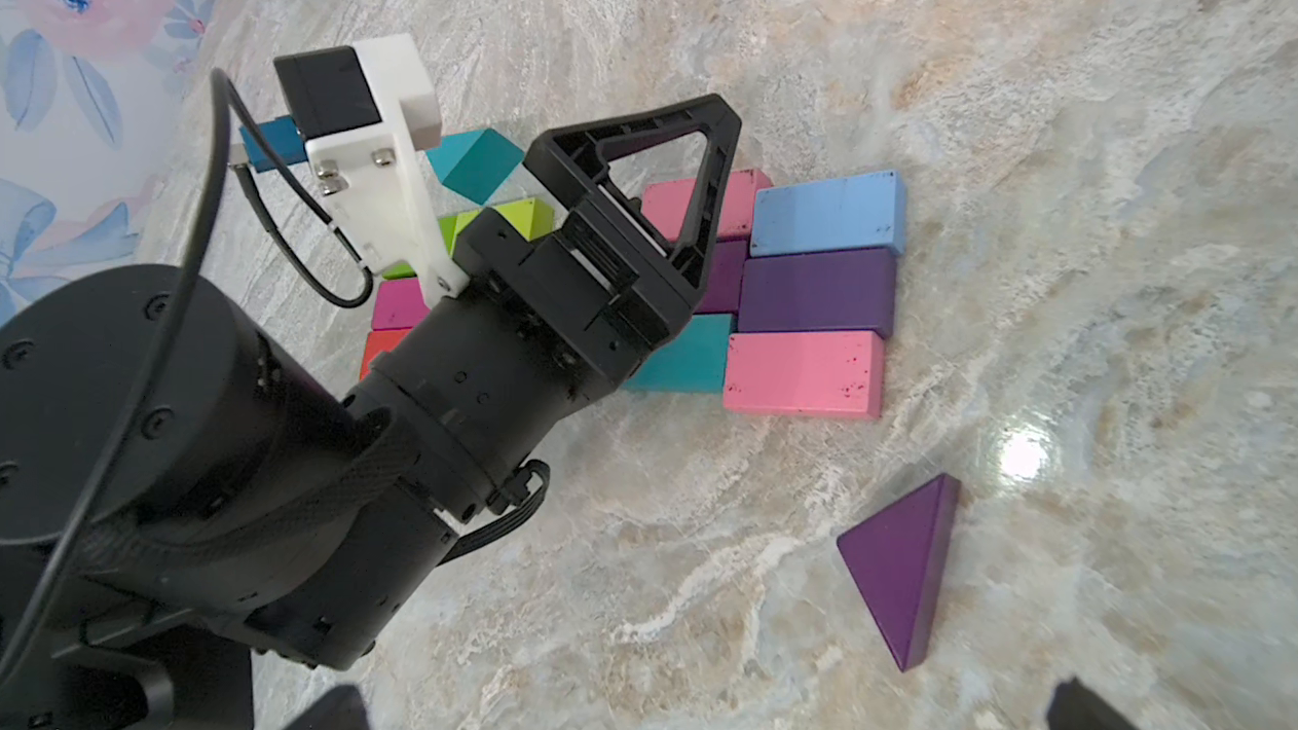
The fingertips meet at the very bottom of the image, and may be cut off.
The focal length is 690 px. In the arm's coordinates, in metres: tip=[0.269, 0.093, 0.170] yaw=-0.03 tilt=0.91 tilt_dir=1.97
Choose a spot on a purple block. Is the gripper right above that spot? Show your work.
Purple block: at (896, 547)
Where the gripper would land: (955, 644)
Offset right in the picture ≈ -0.010 m
Offset up in the picture ≈ 0.028 m
Picture right, in the arm's axes = (cos(yaw), sin(yaw)) = (cos(-0.03), sin(-0.03)) = (1.000, -0.030)
Picture up, in the arm's axes = (-sin(yaw), cos(yaw)) = (0.030, 1.000)
Move = offset right × picture right + offset up × picture up = -0.010 × (1.000, -0.030) + 0.028 × (0.030, 1.000) = (-0.009, 0.028) m
Goal = tip + move = (0.269, 0.093) + (-0.009, 0.028) = (0.260, 0.121) m
Distance to move = √((-0.009)² + 0.028²) = 0.029 m
Lined up (within 0.02 m)? 0.029 ≥ 0.02, so no
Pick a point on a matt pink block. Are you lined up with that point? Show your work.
Matt pink block: at (396, 303)
Where the gripper would land: (955, 644)
Offset right in the picture ≈ -0.293 m
Offset up in the picture ≈ 0.159 m
Picture right, in the arm's axes = (cos(yaw), sin(yaw)) = (cos(-0.03), sin(-0.03)) = (1.000, -0.030)
Picture up, in the arm's axes = (-sin(yaw), cos(yaw)) = (0.030, 1.000)
Move = offset right × picture right + offset up × picture up = -0.293 × (1.000, -0.030) + 0.159 × (0.030, 1.000) = (-0.288, 0.168) m
Goal = tip + move = (0.269, 0.093) + (-0.288, 0.168) = (-0.019, 0.261) m
Distance to move = √((-0.288)² + 0.168²) = 0.333 m
Lined up (within 0.02 m)? 0.333 ≥ 0.02, so no
